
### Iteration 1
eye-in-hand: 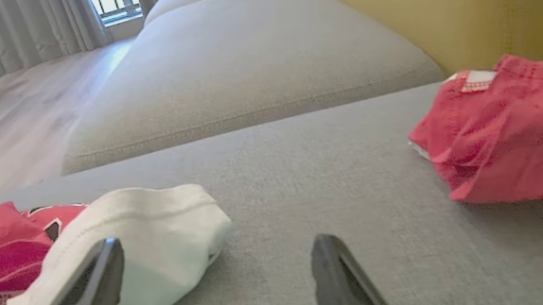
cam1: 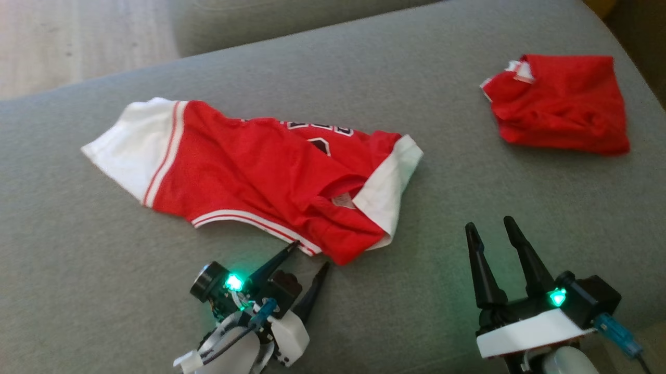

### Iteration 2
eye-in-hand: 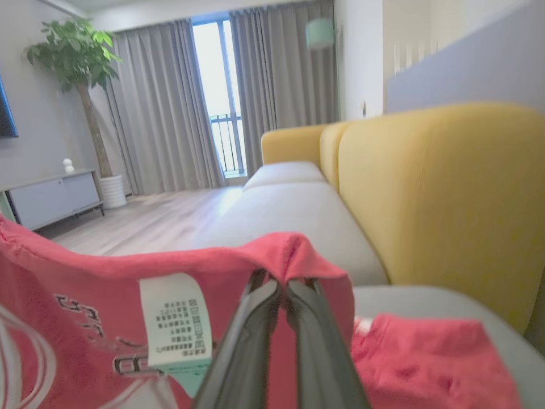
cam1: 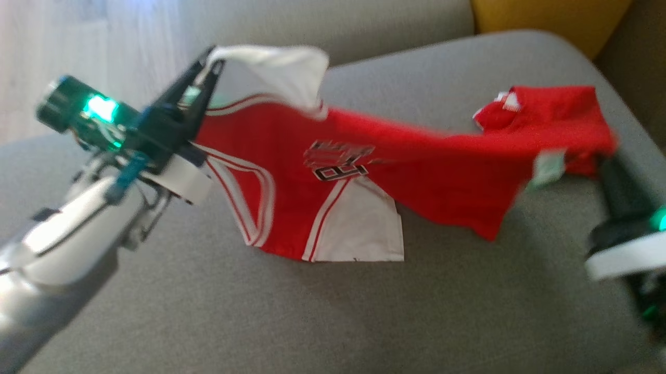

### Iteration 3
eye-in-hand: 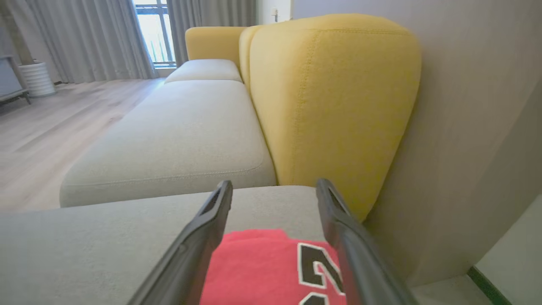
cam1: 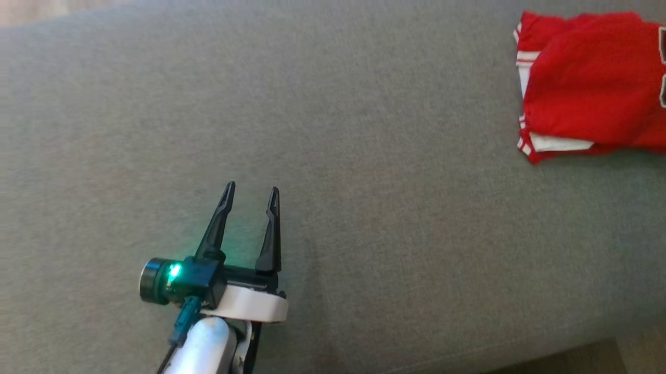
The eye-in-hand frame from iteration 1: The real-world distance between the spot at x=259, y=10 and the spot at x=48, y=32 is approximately 3053 millimetres.
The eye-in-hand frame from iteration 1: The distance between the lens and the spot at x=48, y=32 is 3545 millimetres.
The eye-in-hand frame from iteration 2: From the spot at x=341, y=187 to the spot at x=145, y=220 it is 1902 millimetres.
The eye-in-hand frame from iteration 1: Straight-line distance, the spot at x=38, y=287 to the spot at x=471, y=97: 259 millimetres.
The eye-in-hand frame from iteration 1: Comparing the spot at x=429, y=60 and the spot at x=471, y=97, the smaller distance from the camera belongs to the spot at x=471, y=97.
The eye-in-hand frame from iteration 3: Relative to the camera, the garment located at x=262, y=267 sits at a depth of 204 millimetres.
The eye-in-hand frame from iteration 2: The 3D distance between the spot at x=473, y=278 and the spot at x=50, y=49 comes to 3682 millimetres.
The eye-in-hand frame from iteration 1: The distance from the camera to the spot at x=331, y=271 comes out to 93 millimetres.
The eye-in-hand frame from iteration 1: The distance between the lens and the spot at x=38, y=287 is 186 millimetres.
